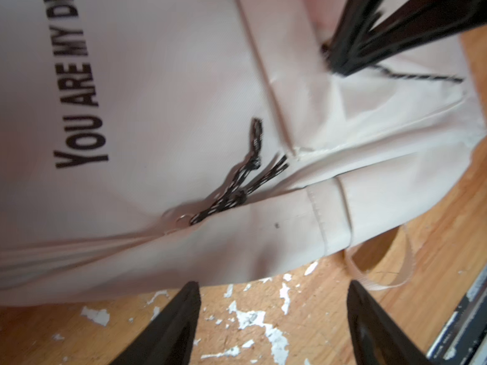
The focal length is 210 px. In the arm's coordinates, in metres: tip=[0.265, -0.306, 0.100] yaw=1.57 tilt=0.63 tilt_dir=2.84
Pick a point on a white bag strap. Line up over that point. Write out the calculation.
White bag strap: at (405, 273)
Where the gripper would land: (255, 266)
Error right in the picture ≈ 0.154 m
Error up in the picture ≈ -0.027 m
Picture right, in the arm's axes = (cos(yaw), sin(yaw)) = (cos(1.57), sin(1.57)) = (0.001, 1.000)
Picture up, in the arm's axes = (-sin(yaw), cos(yaw)) = (-1.000, 0.001)
Move = error right · picture right + error up · picture up = 0.154 · (0.001, 1.000) + (-0.027) · (-1.000, 0.001) = (0.027, 0.154) m
Target = tip + move = (0.265, -0.306) + (0.027, 0.154) = (0.292, -0.152) m
Length of the move = √(0.027² + 0.154²) = 0.156 m
Lined up before the move (within 0.02 m)? 0.156 ≥ 0.02, so no
